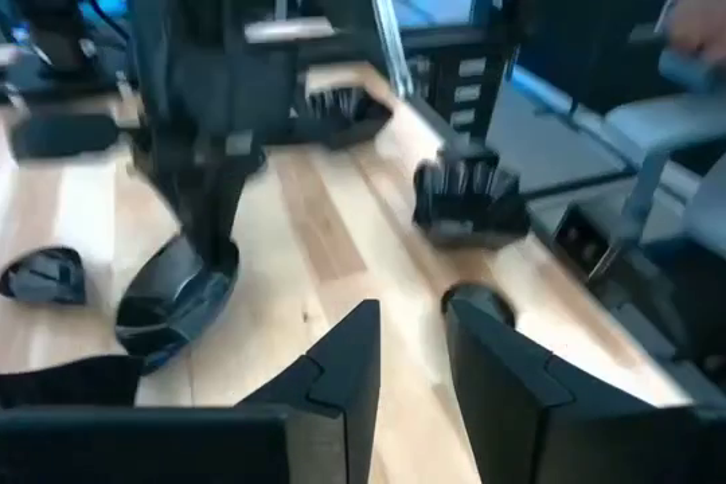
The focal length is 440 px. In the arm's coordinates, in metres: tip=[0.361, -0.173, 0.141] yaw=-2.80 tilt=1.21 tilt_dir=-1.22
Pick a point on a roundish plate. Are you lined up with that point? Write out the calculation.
Roundish plate: at (175, 296)
Where the gripper would land if lowered straight down: below the image
Gap right in the image ≈ -0.137 m
Gap up in the image ≈ 0.111 m
Image right, in the arm's axes = (cos(yaw), sin(yaw)) = (cos(-2.80), sin(-2.80)) = (-0.942, -0.335)
Image up, in the arm's axes = (-sin(yaw), cos(yaw)) = (0.335, -0.942)
Move = gap right × image right + gap up × image up = -0.137 × (-0.942, -0.335) + 0.111 × (0.335, -0.942) = (0.166, -0.059) m
Target = tip + move = (0.361, -0.173) + (0.166, -0.059) = (0.527, -0.232) m
Distance to move = √(0.166² + (-0.059)²) = 0.176 m
Lined up (within 0.02 m)? 0.176 ≥ 0.02, so no
